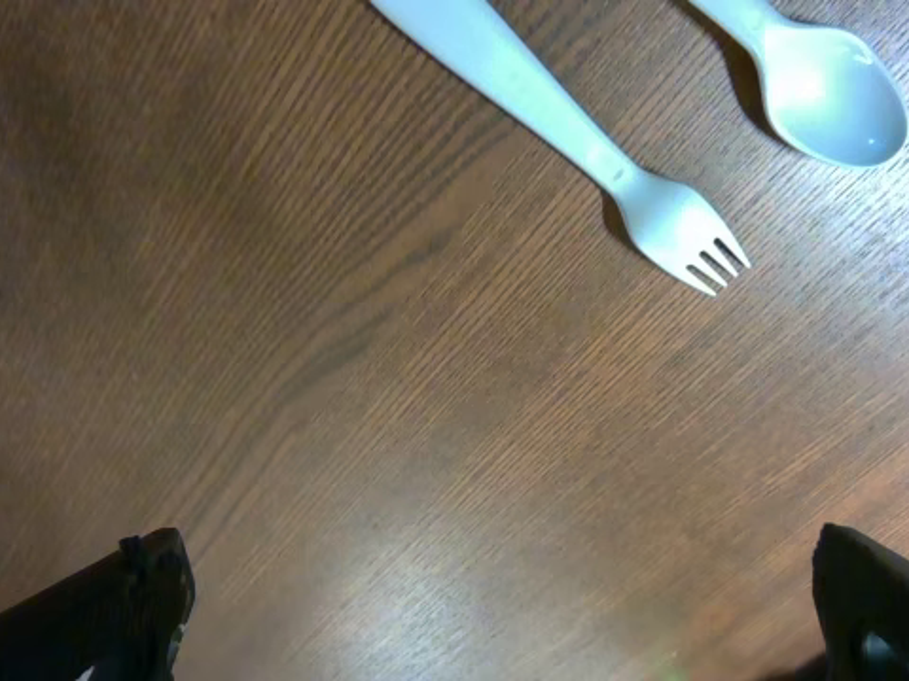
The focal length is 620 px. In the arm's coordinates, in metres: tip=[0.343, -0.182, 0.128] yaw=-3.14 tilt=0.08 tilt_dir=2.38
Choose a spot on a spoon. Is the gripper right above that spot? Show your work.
Spoon: at (830, 95)
Spot straight below the gripper: (467, 257)
Offset right in the image ≈ 0.110 m
Offset up in the image ≈ 0.055 m
Image right, in the arm's axes = (cos(yaw), sin(yaw)) = (cos(-3.14), sin(-3.14)) = (-1.000, -0.002)
Image up, in the arm's axes = (-sin(yaw), cos(yaw)) = (0.002, -1.000)
Move = offset right × image right + offset up × image up = 0.110 × (-1.000, -0.002) + 0.055 × (0.002, -1.000) = (-0.110, -0.055) m
Goal = tip + move = (0.343, -0.182) + (-0.110, -0.055) = (0.233, -0.237) m
Distance to move = √((-0.110)² + (-0.055)²) = 0.123 m
Lined up (within 0.02 m)? 0.123 ≥ 0.02, so no
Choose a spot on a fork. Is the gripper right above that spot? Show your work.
Fork: at (461, 31)
Spot straight below the gripper: (467, 257)
Offset right in the image ≈ -0.002 m
Offset up in the image ≈ 0.071 m
Image right, in the arm's axes = (cos(yaw), sin(yaw)) = (cos(-3.14), sin(-3.14)) = (-1.000, -0.002)
Image up, in the arm's axes = (-sin(yaw), cos(yaw)) = (0.002, -1.000)
Move = offset right × image right + offset up × image up = -0.002 × (-1.000, -0.002) + 0.071 × (0.002, -1.000) = (0.002, -0.071) m
Goal = tip + move = (0.343, -0.182) + (0.002, -0.071) = (0.345, -0.253) m
Distance to move = √(0.002² + (-0.071)²) = 0.071 m
Lined up (within 0.02 m)? 0.071 ≥ 0.02, so no
